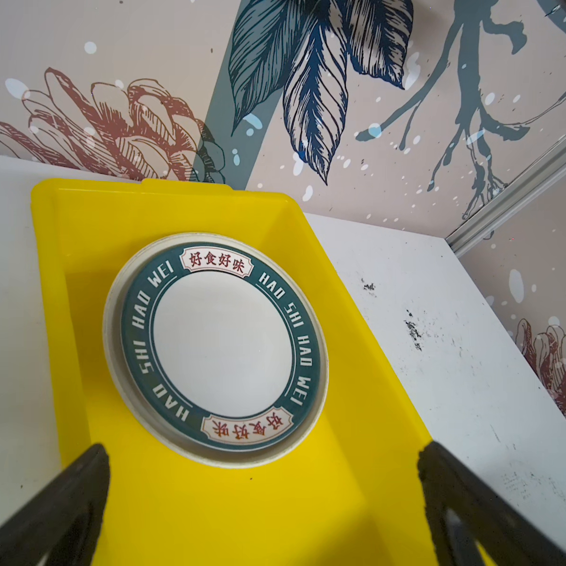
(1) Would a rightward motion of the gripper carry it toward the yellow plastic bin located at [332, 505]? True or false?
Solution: True.
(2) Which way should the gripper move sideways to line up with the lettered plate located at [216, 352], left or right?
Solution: left
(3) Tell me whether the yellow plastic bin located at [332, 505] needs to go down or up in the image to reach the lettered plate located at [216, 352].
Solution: up
